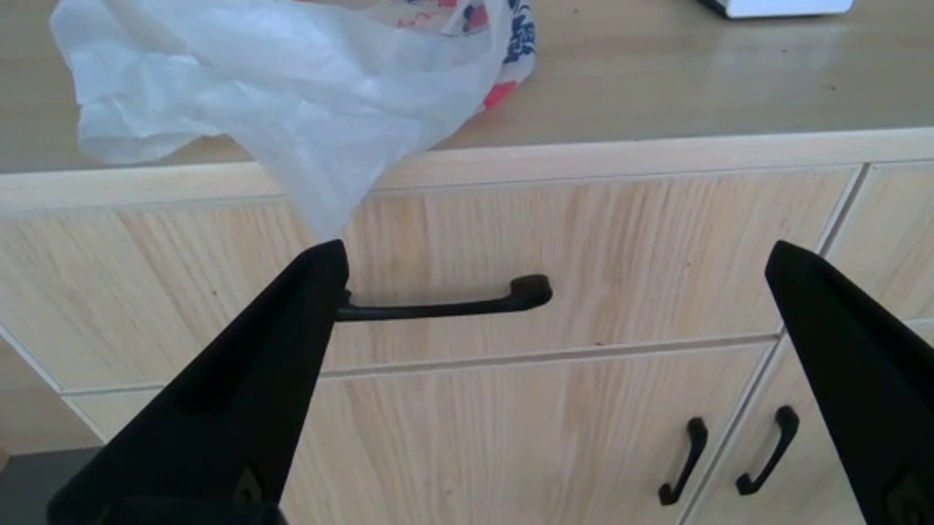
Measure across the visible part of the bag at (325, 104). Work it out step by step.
True size ≈ 14.8 cm
Edges: (78, 104), (494, 104)
Size in pixels = 494 - 78 = 416 px
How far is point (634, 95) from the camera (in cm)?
27.2
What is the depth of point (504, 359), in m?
0.322
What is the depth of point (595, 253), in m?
0.271
